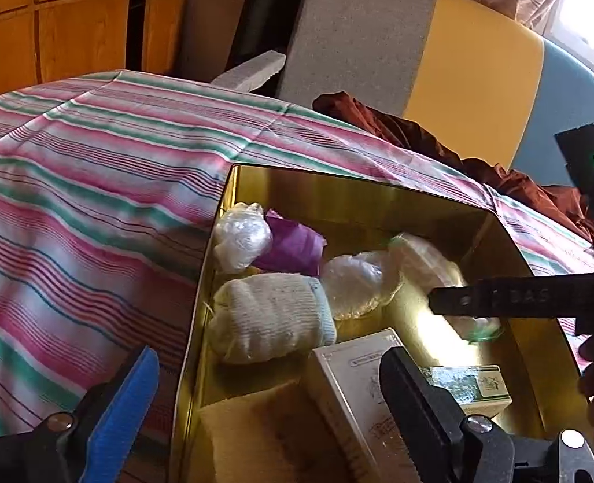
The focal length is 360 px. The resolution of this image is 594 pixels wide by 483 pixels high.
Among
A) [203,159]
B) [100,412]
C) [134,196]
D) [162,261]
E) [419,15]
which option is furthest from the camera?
[419,15]

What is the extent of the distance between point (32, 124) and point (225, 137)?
0.299m

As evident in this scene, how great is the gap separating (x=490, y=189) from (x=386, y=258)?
0.370m

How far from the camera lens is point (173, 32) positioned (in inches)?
43.38

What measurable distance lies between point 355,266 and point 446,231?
161 mm

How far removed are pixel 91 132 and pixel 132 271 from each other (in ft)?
0.891

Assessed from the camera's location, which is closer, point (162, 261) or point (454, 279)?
point (454, 279)

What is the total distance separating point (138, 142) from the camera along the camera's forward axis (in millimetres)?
400

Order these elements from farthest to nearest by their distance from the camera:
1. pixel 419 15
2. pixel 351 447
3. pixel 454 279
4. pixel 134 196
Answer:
pixel 419 15 > pixel 134 196 > pixel 454 279 > pixel 351 447

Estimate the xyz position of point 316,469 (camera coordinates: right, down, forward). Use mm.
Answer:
(11, 105, 140)

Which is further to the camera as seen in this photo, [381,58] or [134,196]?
[381,58]

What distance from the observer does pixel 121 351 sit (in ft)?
0.651

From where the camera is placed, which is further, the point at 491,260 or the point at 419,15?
the point at 419,15

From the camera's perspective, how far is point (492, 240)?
0.334 meters

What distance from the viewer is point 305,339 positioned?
205mm

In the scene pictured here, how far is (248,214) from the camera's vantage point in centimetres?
26.9

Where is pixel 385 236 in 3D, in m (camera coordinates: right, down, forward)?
(0.088, -0.005, 0.347)

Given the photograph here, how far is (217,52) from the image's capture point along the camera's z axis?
1.222 meters

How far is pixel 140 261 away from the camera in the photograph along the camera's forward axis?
25.7 cm

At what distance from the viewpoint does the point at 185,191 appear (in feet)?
1.105

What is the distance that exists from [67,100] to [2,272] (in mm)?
388

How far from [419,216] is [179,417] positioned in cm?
29.1

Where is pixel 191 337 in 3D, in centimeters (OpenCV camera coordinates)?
(-5.2, 4.7, 16.6)
